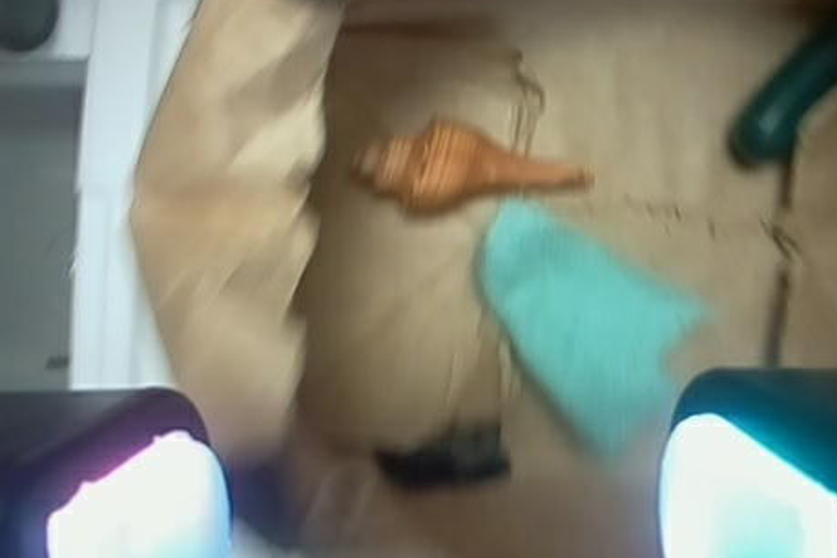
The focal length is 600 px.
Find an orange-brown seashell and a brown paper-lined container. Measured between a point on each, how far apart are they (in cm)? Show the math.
Orange-brown seashell: pixel (453, 168), depth ~ 20.7 cm
Brown paper-lined container: pixel (216, 190), depth ~ 13.5 cm
Gap across the image ~ 5.8 cm
Depth gap = 20.7 - 13.5 = 7.2 cm
Distance = sqrt(gap across the image**2 + depth gap**2) = sqrt(5.8**2 + 7.2**2) = 9.2 cm
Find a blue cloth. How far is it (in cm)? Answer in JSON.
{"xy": [584, 323], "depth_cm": 20.2}
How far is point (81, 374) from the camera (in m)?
0.235
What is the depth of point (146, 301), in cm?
13.6
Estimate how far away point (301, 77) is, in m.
0.129
